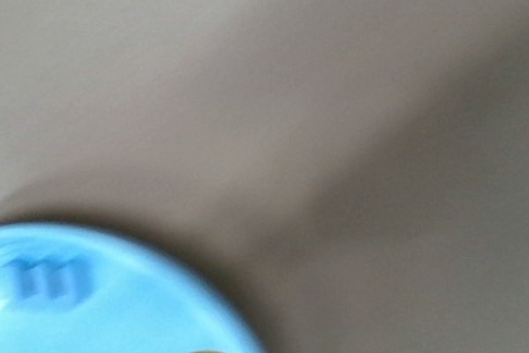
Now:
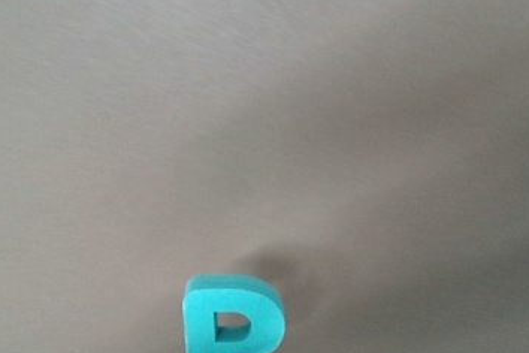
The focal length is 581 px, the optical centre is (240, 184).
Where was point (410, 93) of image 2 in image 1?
out of view
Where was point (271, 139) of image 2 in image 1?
out of view
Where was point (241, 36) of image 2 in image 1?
out of view
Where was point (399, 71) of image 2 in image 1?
out of view
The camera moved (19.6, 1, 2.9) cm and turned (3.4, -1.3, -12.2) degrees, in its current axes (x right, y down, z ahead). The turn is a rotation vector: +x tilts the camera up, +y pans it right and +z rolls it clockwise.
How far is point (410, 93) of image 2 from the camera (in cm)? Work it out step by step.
Same point in image 1: out of view, so can't triangulate
Depth ≈ 15.4 cm
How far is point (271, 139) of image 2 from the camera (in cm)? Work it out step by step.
Same point in image 1: out of view, so can't triangulate
Depth ≈ 16.5 cm
